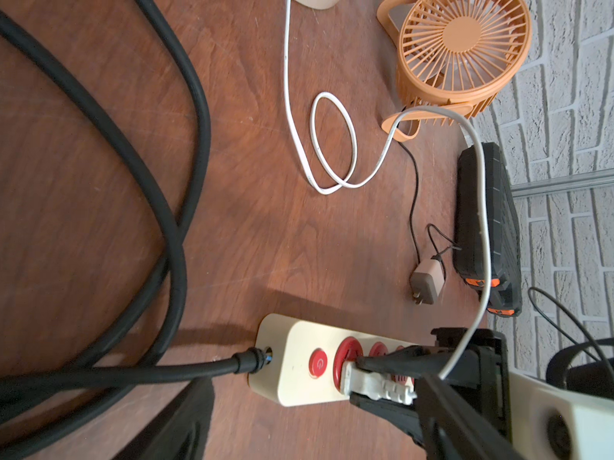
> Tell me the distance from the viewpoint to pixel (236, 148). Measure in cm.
Roughly 16.1 cm
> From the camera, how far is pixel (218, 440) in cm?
Roughly 14.1 cm
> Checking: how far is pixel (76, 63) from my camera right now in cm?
Roughly 11.0 cm
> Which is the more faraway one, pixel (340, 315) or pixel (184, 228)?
Pixel (340, 315)
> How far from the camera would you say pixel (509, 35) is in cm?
Roughly 24.9 cm
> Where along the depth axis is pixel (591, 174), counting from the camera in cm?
Roughly 65.6 cm
